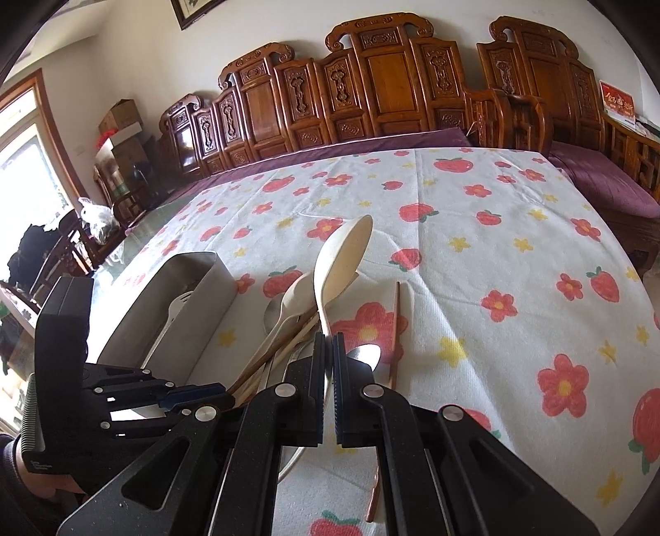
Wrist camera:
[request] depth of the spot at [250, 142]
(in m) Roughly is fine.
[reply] 1.28
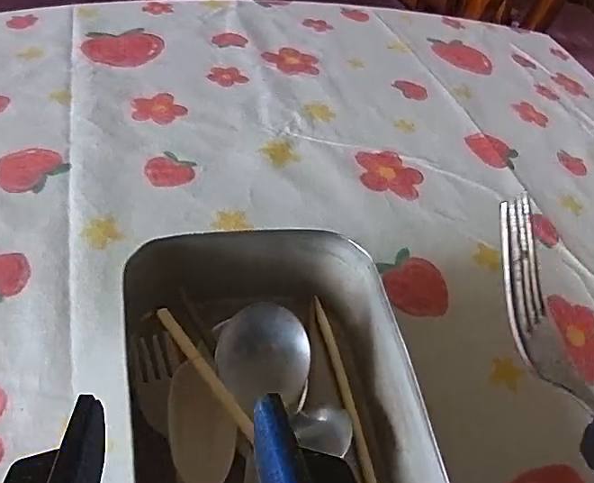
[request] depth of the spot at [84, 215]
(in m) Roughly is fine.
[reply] 0.33
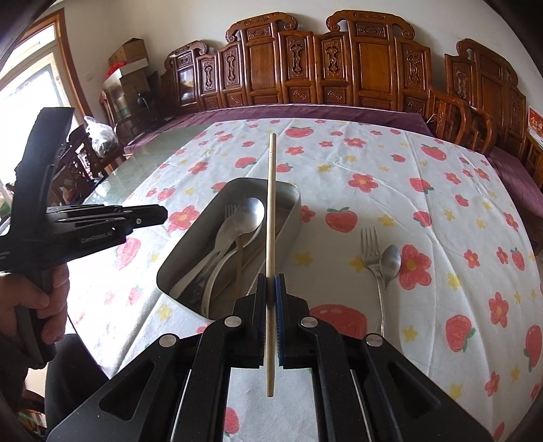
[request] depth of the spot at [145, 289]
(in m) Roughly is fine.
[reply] 0.28
